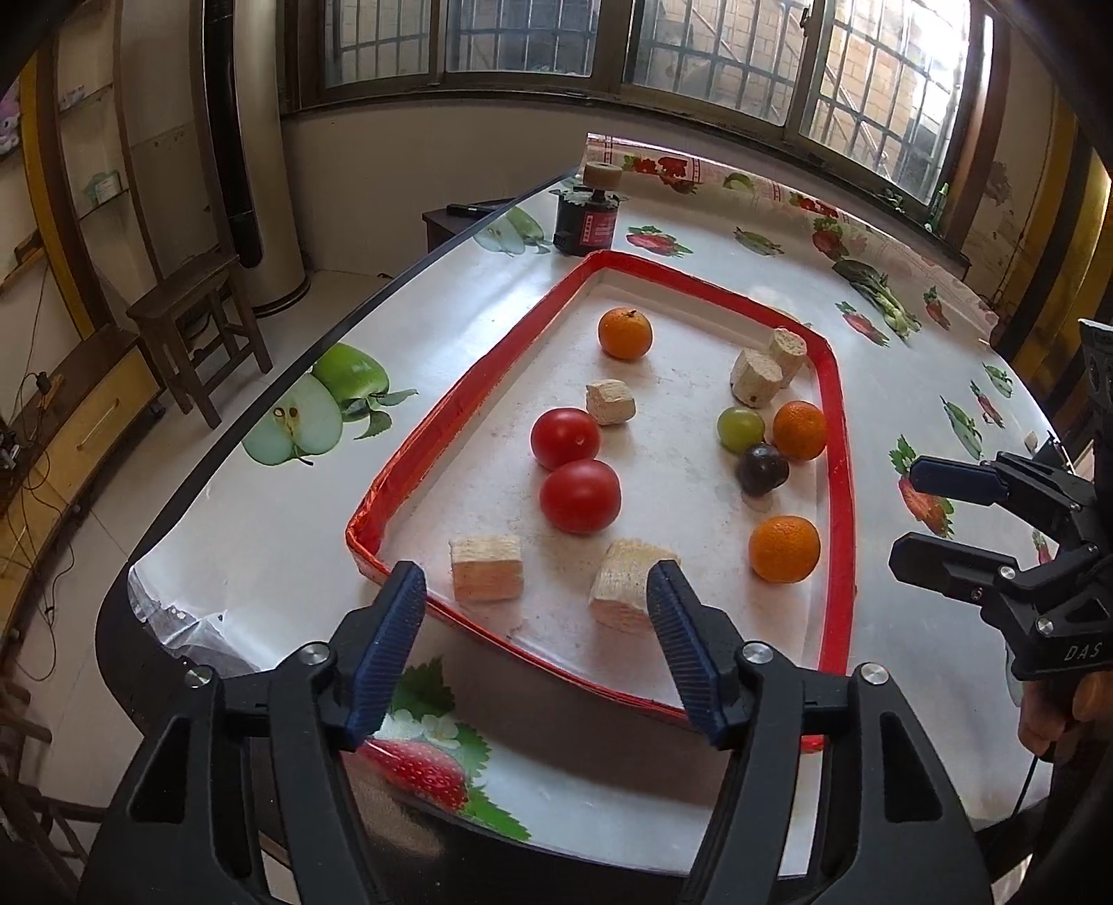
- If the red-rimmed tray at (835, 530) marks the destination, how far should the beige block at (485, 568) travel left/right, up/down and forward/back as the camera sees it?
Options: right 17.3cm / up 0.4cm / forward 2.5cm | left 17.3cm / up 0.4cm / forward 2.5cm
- right 17.3cm / up 0.4cm / forward 2.5cm
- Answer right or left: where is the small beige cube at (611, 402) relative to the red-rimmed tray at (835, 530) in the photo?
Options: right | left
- left
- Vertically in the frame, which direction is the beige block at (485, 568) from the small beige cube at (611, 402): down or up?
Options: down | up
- down
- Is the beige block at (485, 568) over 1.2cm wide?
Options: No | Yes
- Yes
